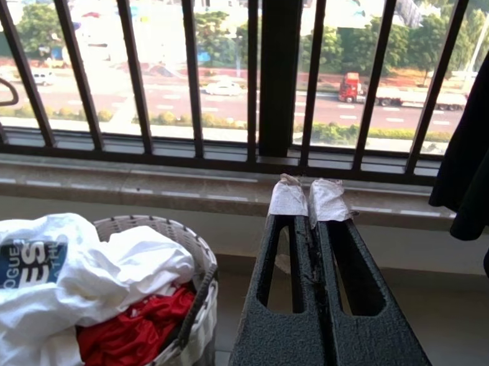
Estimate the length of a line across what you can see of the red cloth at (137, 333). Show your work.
True span ≈ 8.6 cm
Endpoints: (126, 310), (150, 361)
Span in pixels = √((150 - 126)² + (361 - 310)²) = 56 px
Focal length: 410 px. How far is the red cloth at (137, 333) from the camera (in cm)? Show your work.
Distance = focal length × true span / span in pixels = 410 × 8.6 / 56 = 63.0 cm
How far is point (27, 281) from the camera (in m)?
0.632
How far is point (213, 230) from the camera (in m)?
1.028
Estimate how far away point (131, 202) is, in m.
0.972
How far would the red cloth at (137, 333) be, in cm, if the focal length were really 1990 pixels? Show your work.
Distance = focal length × true span / span in pixels = 1990 × 8.6 / 56 = 305.6 cm
